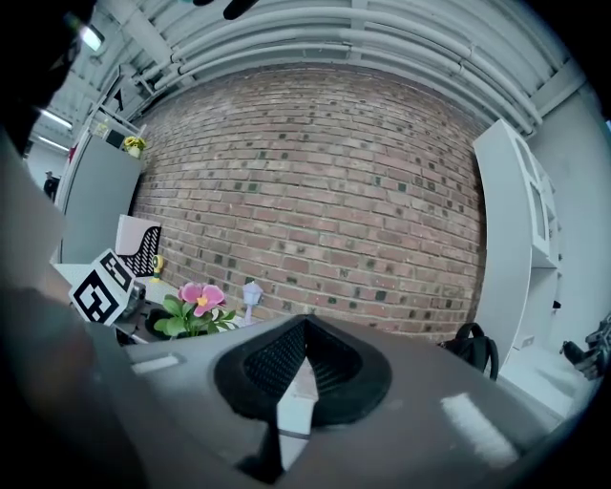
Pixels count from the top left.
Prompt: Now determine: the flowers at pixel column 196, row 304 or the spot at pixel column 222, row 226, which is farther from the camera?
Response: spot at pixel column 222, row 226

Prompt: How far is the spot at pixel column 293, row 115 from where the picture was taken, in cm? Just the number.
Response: 62.7

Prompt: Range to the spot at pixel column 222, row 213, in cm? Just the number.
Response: 61.8

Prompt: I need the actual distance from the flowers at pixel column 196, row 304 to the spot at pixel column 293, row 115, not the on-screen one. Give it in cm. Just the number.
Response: 90.7

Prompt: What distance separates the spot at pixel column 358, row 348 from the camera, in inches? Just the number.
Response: 2.4

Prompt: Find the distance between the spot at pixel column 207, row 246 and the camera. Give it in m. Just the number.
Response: 0.615

